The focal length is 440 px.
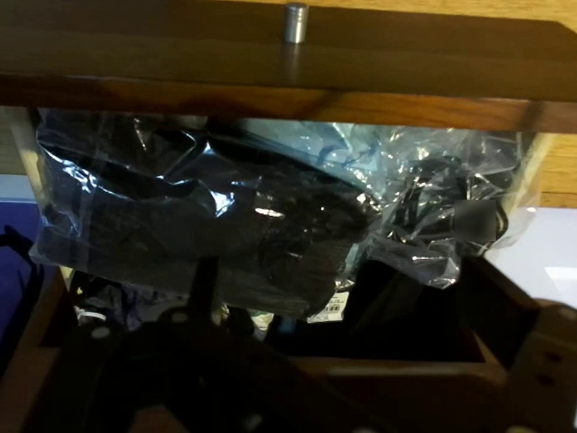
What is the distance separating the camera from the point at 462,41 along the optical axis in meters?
0.248

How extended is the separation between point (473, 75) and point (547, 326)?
0.442ft

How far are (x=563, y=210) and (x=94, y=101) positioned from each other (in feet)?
3.979

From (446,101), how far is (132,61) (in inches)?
5.34

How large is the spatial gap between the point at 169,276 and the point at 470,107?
17.7cm

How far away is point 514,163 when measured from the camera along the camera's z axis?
0.826 feet

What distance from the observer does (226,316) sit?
0.316 m

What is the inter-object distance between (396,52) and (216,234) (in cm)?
13.2

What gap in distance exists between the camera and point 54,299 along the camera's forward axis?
321 mm

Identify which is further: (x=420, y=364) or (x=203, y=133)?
(x=420, y=364)

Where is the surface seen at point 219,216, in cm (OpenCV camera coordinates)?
(-3.8, 0.0, 23.7)

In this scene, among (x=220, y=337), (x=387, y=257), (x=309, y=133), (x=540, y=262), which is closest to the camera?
(x=220, y=337)

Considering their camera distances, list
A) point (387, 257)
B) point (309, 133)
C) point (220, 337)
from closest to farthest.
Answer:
1. point (220, 337)
2. point (309, 133)
3. point (387, 257)

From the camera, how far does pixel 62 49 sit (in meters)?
0.193

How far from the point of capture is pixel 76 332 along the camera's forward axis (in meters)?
0.104

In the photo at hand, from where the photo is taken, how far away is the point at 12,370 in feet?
0.883

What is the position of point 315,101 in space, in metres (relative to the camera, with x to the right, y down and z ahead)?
(0.011, -0.049, 0.188)

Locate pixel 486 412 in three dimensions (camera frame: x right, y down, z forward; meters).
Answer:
(0.034, 0.034, 0.079)

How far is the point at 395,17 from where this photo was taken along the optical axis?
27.4 centimetres

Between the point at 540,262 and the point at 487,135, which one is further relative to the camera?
the point at 540,262

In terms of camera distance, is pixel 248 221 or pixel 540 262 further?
pixel 540 262

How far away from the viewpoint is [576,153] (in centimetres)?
103.1

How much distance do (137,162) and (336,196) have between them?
0.350 feet
